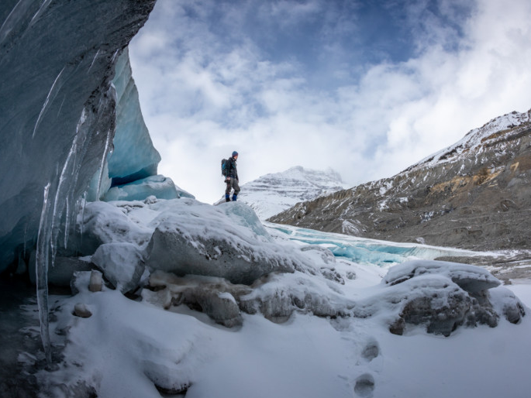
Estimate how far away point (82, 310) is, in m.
2.805
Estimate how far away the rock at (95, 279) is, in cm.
315.1
